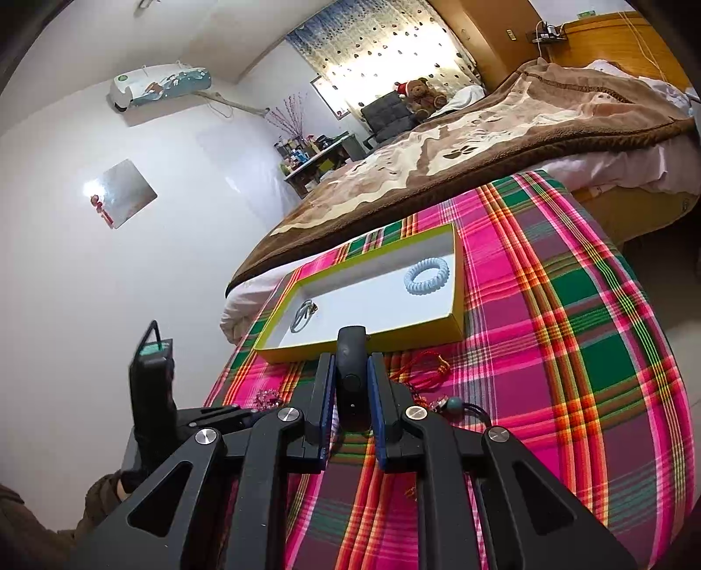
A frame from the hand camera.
> Estimate the camera's range to pixel 436,335. Use mm.
The depth is 215 mm.
> Please determine how far apart pixel 383,263 and pixel 284,318 are. Use mm.
Looks like 176 mm.
> Give me the depth of pixel 383,263. Use mm.
About 366 mm.
> Which sits further from the lens, pixel 369,375 or pixel 292,324?
Pixel 292,324 is the farther one.
> How far is pixel 351,455 from me, looking through this camera? Use mm.
I'd estimate 190 mm.
> When you look at this photo, can you tell me which of the two, pixel 232,127 or pixel 284,318, is positioned farther away from the camera that took it?
I'd go with pixel 232,127.
